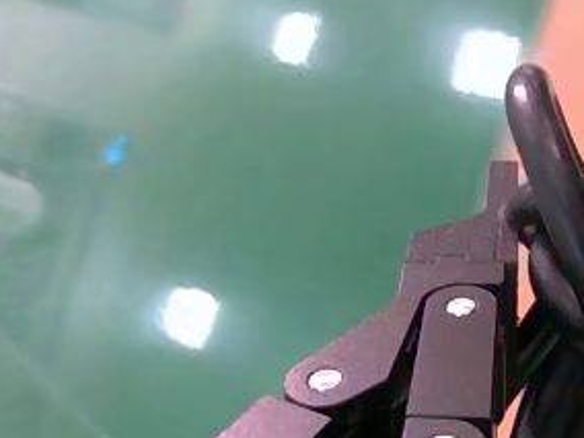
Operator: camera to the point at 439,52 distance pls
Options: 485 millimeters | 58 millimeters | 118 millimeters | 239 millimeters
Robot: 485 millimeters
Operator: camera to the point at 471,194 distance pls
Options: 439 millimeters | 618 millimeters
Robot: 439 millimeters
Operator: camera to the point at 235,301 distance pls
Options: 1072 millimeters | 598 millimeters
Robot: 598 millimeters
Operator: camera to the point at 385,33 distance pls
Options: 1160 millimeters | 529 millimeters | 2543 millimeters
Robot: 529 millimeters
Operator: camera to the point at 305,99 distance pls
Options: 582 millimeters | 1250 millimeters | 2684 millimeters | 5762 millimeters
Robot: 582 millimeters
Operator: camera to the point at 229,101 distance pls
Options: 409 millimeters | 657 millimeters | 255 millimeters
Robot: 657 millimeters
